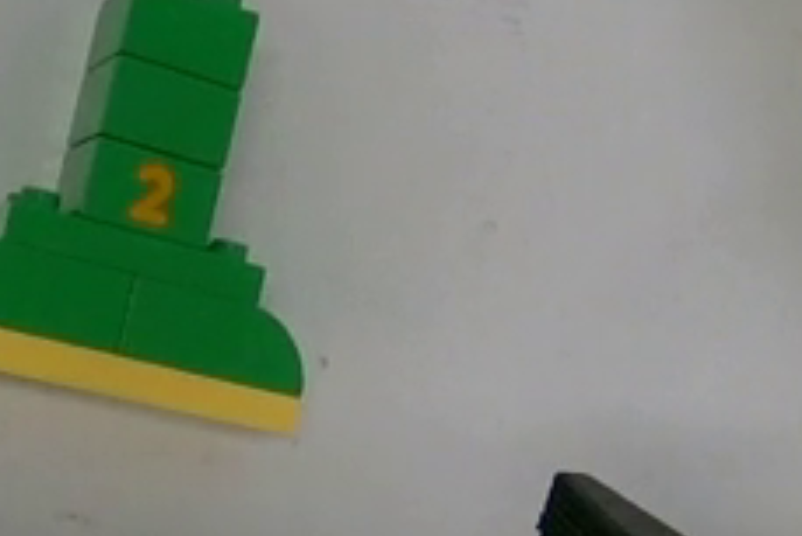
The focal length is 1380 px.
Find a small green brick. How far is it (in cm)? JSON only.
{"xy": [134, 187], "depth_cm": 31.4}
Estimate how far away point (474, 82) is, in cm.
38.1
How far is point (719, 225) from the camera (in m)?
0.411
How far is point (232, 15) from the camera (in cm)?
32.2
